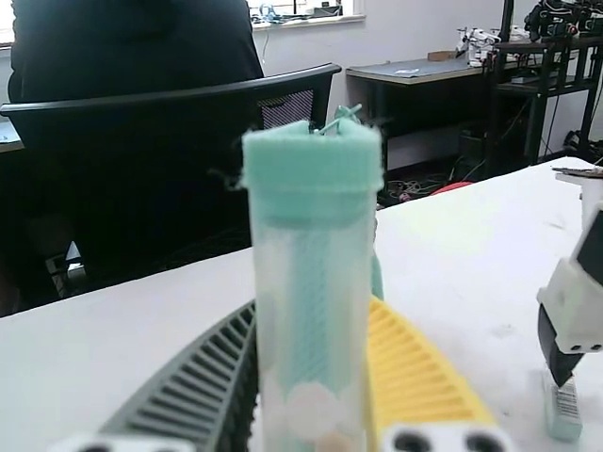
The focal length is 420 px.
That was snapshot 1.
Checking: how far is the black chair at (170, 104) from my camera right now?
557 mm
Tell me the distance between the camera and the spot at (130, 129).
567 mm
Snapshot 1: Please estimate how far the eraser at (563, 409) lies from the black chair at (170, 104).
523 mm
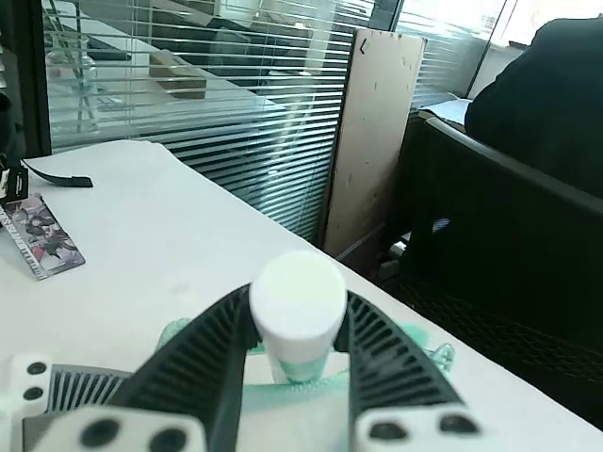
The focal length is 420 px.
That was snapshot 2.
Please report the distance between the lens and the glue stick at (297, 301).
119 mm
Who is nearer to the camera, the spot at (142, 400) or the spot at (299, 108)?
the spot at (142, 400)
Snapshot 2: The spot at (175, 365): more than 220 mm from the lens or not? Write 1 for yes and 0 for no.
0
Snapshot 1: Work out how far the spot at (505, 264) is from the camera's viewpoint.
458 mm
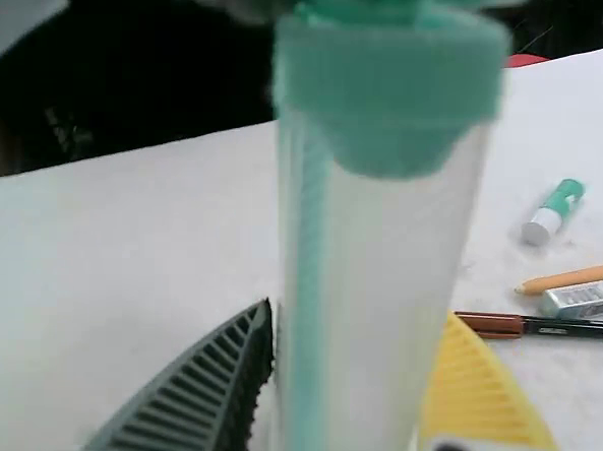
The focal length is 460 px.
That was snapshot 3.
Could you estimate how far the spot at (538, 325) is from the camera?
279 mm
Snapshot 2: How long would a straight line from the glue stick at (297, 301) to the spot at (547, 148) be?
713 mm
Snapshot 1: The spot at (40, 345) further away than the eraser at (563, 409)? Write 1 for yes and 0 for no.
1
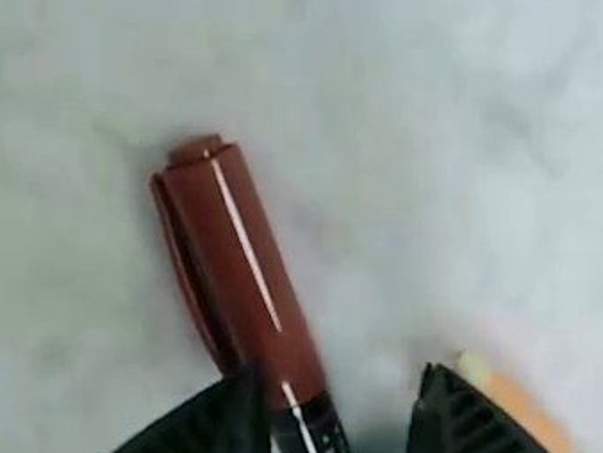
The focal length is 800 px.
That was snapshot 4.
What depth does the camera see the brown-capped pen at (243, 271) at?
134 mm
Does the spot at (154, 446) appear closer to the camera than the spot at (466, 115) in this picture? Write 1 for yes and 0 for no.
1
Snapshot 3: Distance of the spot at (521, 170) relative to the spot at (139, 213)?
343 mm
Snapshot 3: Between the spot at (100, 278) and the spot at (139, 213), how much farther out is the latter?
56 mm
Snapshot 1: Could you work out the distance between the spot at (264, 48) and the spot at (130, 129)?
2098 mm
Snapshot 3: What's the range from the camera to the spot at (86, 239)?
377 mm
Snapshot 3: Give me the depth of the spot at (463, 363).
105 mm
